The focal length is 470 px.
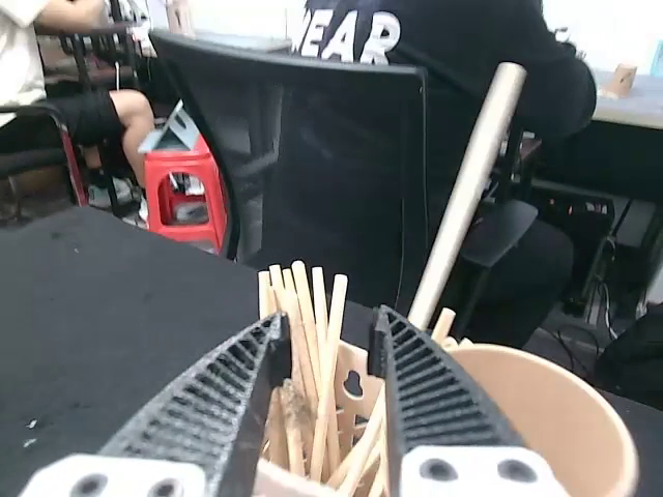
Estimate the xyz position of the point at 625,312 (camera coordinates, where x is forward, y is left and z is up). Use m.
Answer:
(1.546, -0.929, -0.209)

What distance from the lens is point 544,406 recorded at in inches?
7.86

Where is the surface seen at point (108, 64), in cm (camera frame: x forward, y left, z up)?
(170.5, 85.5, 67.0)

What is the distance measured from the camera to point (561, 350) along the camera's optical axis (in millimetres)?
1406

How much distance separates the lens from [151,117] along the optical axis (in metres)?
1.660

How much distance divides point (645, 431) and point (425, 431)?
0.381m

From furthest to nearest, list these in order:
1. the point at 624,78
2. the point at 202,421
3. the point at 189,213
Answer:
1. the point at 189,213
2. the point at 624,78
3. the point at 202,421

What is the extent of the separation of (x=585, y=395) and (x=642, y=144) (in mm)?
1407

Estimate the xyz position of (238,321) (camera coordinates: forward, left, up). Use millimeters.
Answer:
(467, 105, -73)

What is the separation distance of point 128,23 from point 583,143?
164.1 centimetres

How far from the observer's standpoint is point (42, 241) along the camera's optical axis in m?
0.571

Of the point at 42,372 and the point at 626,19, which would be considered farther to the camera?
the point at 626,19

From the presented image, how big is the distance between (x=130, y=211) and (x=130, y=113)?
40.4cm

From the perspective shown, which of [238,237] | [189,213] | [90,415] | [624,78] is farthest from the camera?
[189,213]

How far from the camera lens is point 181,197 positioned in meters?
1.739

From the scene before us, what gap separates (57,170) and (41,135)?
0.204 meters

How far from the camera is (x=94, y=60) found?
5.522ft

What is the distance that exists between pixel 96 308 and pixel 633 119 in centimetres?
127.6

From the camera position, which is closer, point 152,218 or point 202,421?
point 202,421

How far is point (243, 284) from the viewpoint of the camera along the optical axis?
0.518 meters

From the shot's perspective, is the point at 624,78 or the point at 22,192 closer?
the point at 624,78

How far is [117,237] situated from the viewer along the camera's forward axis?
587 millimetres

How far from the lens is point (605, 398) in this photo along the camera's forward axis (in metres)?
0.402
